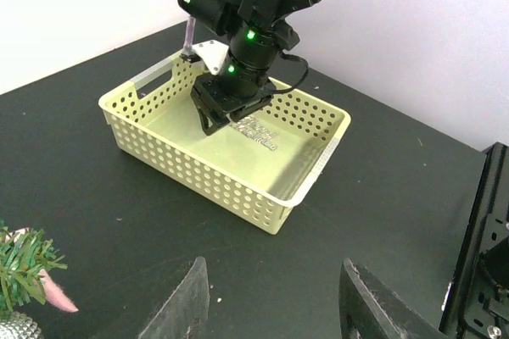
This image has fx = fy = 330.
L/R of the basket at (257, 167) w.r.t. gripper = left
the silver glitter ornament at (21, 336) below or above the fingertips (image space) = below
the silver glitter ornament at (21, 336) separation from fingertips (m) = 0.163
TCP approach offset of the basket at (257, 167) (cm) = 38.1
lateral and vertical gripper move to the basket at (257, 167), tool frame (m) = left by 0.029; down by 0.150
